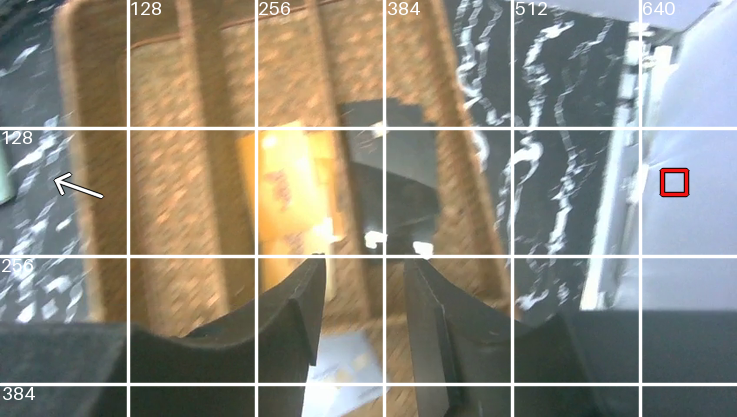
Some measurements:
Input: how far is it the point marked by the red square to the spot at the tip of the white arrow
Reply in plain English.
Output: The point marked by the red square and the spot at the tip of the white arrow sit about 478 mm from each other.
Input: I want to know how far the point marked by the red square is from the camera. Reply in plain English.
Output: The picture puts the point marked by the red square at a depth of 267 mm.
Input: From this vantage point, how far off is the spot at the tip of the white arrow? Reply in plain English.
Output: The range from the camera to the spot at the tip of the white arrow is 307 mm.
